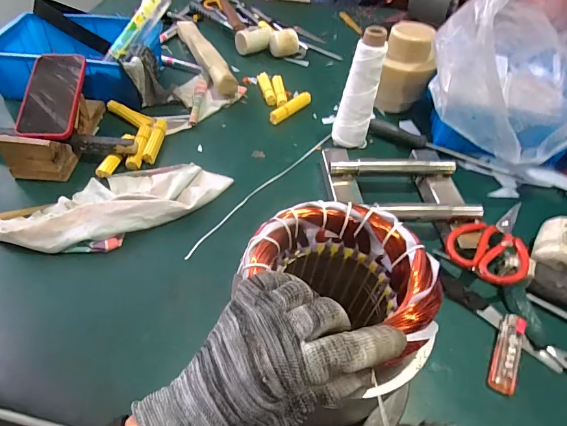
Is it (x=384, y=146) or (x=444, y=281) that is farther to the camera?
(x=384, y=146)

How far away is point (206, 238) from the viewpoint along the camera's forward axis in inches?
19.00

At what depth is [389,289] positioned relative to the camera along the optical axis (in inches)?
11.61

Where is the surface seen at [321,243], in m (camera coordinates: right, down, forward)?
(0.030, 0.027, 0.320)

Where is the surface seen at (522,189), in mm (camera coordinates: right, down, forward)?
(350, -31, 610)

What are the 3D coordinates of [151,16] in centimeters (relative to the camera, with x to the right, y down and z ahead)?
(-25.6, -37.0, 71.6)

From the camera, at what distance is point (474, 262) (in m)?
0.46

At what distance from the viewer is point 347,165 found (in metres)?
0.56

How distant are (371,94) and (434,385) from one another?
0.41 m

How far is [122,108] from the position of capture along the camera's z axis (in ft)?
2.13

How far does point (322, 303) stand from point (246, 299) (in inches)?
1.84

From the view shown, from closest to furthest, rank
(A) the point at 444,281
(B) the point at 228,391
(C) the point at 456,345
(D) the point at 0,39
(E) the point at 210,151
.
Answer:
(B) the point at 228,391
(C) the point at 456,345
(A) the point at 444,281
(E) the point at 210,151
(D) the point at 0,39

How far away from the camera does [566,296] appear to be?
45.2 cm

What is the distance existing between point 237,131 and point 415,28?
13.41 inches

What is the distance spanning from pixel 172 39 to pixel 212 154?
17.79 inches

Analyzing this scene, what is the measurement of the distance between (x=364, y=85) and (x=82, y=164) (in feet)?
1.47

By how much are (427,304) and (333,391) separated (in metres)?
0.09

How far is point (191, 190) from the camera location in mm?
525

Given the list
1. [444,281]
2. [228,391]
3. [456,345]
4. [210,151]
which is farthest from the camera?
[210,151]

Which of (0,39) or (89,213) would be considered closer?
(89,213)

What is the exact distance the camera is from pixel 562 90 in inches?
25.59

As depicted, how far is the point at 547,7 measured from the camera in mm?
515

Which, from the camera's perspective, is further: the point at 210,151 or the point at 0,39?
the point at 0,39
